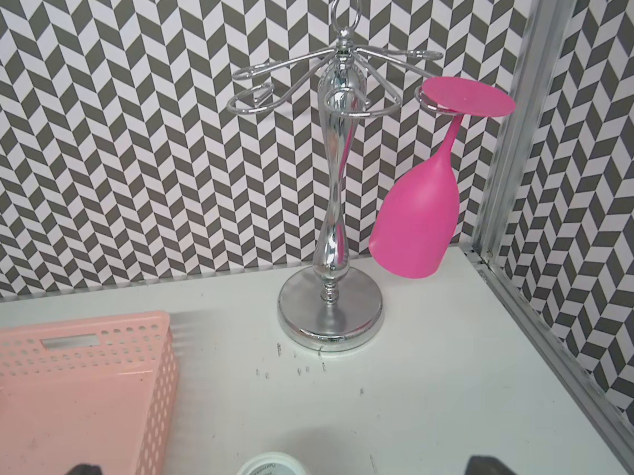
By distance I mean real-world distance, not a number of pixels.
So how far is pixel column 68, row 304 from pixel column 485, row 128? Use a full sentence.
=> The vector from pixel column 68, row 304 to pixel column 485, row 128 has a length of 67.5 centimeters.
What's the depth to pixel column 68, row 304? Use a full sentence.
=> Measured from the camera, pixel column 68, row 304 is 52.8 centimeters away.
Measure the straight-line distance from pixel column 472, row 335 to pixel column 420, row 315. Use a full sentence.
=> distance from pixel column 472, row 335 to pixel column 420, row 315 is roughly 6.5 centimeters
Does the gap between the lens and pixel column 420, row 315 exceed 40 centimeters? Reply YES or NO.
=> YES
How far from the camera would you say pixel column 472, row 335 is? Use a full sentence.
=> The estimated depth of pixel column 472, row 335 from the camera is 50.9 centimeters.
Estimate depth: pixel column 522, row 316. Use a full sentence.
=> Relative to the camera, pixel column 522, row 316 sits at a depth of 57.0 centimeters.
